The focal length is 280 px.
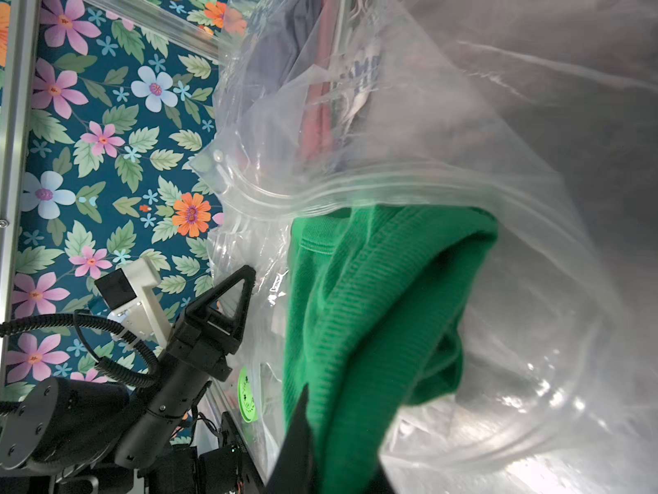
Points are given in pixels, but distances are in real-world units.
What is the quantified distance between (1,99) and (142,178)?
0.793 ft

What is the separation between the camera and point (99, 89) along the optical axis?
554 mm

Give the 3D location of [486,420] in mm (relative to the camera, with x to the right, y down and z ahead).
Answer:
(106, 109, 195)

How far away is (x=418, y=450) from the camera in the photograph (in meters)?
0.230

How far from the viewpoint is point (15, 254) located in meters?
0.501

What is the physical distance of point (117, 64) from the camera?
0.564 meters

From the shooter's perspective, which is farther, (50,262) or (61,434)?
(50,262)

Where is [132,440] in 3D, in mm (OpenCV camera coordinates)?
(-186, 169, 254)

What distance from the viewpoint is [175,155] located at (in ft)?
2.138

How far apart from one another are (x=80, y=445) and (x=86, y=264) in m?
0.506

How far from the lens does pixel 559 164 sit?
0.572 ft

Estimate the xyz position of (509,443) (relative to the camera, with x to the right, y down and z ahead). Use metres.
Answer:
(0.114, 0.117, 0.184)

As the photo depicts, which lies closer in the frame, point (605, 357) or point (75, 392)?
point (605, 357)

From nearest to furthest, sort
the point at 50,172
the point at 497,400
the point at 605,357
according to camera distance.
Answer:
1. the point at 605,357
2. the point at 497,400
3. the point at 50,172

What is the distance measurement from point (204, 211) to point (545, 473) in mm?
730

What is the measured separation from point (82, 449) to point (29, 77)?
24.54 inches

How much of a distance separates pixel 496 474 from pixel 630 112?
0.702 feet

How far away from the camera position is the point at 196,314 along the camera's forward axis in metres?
0.291

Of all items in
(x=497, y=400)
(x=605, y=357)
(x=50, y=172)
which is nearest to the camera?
(x=605, y=357)

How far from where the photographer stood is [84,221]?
0.569 metres

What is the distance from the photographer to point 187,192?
0.677 metres

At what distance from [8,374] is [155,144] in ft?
1.754

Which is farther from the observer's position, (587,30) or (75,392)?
(75,392)
